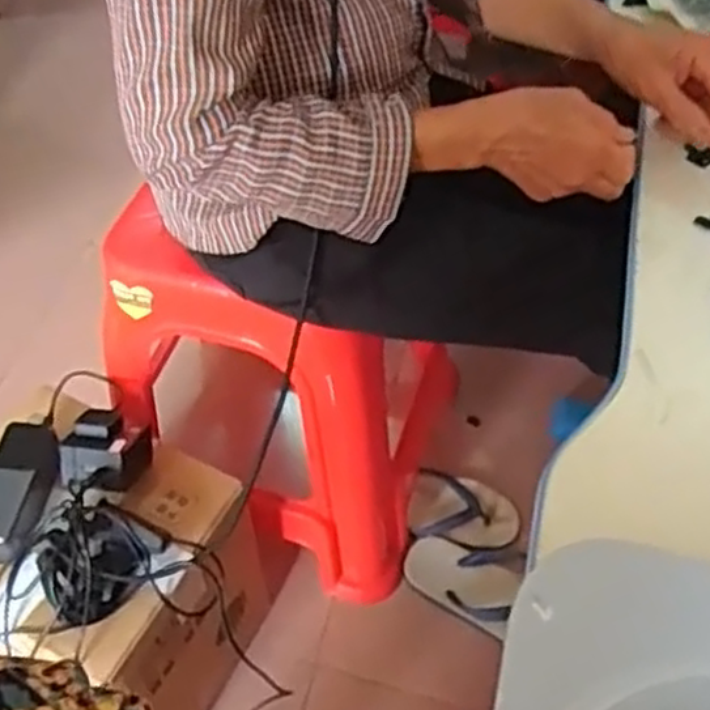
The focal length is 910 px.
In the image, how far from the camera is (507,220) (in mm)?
752

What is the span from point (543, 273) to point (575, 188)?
123mm

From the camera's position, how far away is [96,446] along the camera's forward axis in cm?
91.0

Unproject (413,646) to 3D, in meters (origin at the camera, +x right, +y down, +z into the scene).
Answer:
(0.067, 0.340, 1.143)

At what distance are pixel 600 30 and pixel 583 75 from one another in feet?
0.619

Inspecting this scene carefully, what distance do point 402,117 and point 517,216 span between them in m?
0.150

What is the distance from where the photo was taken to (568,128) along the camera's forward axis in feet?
2.163

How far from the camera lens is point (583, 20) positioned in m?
0.737

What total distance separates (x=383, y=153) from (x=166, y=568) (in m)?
0.448

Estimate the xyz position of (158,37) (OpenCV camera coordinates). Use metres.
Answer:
(-0.132, -0.213, 0.584)

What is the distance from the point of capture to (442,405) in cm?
134.0

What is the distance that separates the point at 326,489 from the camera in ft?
3.535

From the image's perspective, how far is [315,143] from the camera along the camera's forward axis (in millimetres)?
641

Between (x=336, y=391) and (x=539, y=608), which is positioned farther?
(x=336, y=391)

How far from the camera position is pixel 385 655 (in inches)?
44.98

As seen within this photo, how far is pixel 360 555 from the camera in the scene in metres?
1.173

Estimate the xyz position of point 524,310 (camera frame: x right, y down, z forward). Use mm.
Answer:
(151, -43, 828)

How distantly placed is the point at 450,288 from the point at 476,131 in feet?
0.598

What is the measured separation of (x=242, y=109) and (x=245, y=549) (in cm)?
63.8
